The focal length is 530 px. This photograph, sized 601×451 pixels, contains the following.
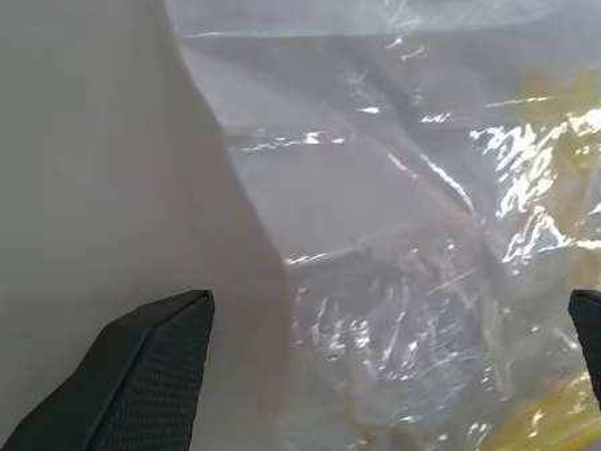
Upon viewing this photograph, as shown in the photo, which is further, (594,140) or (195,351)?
(594,140)

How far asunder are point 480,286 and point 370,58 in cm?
5.9

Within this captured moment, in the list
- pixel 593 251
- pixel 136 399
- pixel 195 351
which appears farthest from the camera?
pixel 593 251

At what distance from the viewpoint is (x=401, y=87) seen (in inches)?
4.88

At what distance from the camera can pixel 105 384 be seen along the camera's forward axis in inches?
2.55

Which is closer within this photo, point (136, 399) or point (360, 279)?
point (136, 399)

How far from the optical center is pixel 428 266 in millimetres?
118

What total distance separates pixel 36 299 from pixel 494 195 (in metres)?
0.10

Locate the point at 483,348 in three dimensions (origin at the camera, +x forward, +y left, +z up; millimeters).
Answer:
(124, -44, -30)

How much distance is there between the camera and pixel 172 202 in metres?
0.10

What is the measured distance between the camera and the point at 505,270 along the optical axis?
127 millimetres

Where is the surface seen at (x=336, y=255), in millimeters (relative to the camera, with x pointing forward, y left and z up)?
(106, -7, -6)

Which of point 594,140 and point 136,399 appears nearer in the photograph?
point 136,399

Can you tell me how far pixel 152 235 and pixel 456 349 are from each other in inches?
2.83

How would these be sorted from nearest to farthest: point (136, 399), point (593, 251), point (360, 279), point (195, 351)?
point (136, 399)
point (195, 351)
point (360, 279)
point (593, 251)

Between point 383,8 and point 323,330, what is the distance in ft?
0.25

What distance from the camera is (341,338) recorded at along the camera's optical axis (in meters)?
0.11

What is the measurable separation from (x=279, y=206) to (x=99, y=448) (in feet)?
0.18

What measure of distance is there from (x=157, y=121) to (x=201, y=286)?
31 millimetres

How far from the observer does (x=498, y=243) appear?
12.8 centimetres

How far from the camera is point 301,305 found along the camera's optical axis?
103mm

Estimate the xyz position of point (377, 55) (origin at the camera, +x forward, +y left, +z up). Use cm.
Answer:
(12.1, -1.7, 3.8)

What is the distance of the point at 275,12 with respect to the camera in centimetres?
10.9
